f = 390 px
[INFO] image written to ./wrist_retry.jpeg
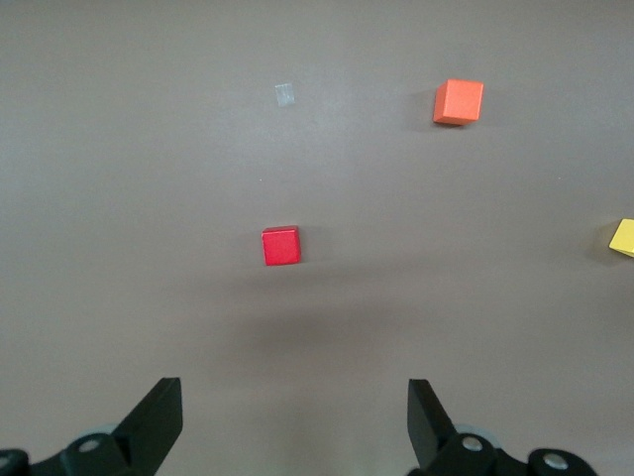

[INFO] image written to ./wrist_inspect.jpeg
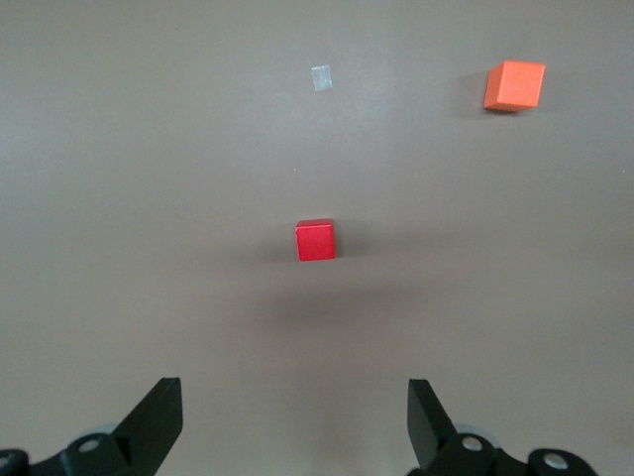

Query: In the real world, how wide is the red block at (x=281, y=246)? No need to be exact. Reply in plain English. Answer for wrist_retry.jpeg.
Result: 5 cm or so.
